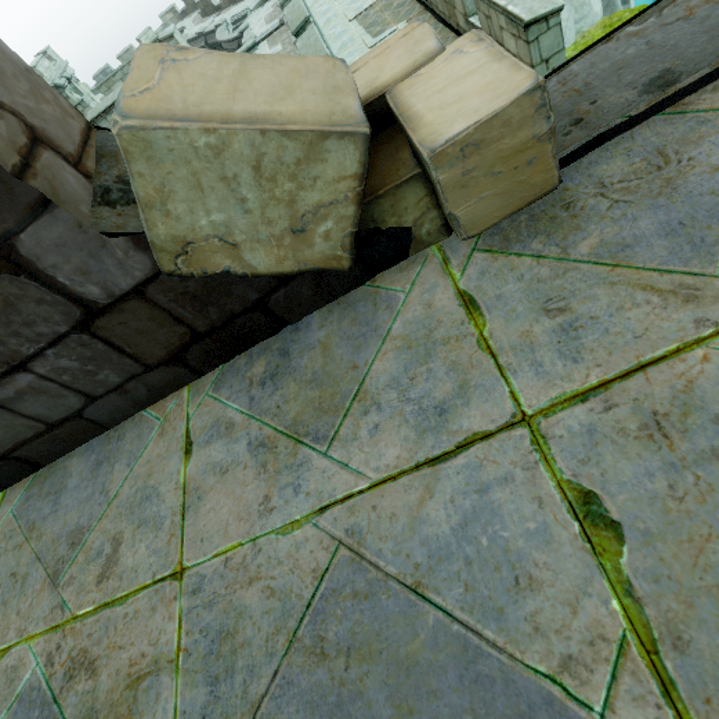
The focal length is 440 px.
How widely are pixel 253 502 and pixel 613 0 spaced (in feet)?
168

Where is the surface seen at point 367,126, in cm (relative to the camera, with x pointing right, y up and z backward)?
(2, 64, -119)

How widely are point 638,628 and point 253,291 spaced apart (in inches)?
56.3

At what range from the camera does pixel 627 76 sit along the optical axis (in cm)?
155

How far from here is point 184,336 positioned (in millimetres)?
1731

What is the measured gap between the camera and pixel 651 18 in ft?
5.44

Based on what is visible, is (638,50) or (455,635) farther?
(638,50)

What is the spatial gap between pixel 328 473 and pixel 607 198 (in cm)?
124

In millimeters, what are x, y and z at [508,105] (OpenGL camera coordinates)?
(396, 675, -1128)

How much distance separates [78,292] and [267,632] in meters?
1.20

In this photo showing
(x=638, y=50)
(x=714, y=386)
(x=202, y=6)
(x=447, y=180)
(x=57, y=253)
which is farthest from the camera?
(x=202, y=6)

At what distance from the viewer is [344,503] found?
4.35ft

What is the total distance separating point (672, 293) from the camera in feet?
3.71

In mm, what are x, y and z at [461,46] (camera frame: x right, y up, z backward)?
(328, 1010, -1360)

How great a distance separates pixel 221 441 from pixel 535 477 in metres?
1.12

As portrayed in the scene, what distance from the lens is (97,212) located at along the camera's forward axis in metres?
1.40

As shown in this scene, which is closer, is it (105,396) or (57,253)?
(57,253)

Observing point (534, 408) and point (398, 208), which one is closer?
point (534, 408)

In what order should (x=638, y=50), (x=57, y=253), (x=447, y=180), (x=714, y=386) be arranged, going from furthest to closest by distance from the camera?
(x=638, y=50) → (x=57, y=253) → (x=447, y=180) → (x=714, y=386)

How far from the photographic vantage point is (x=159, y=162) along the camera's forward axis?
3.85ft

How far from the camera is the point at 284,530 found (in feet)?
4.56

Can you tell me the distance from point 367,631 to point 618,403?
0.84 metres

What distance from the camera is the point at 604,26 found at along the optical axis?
832cm
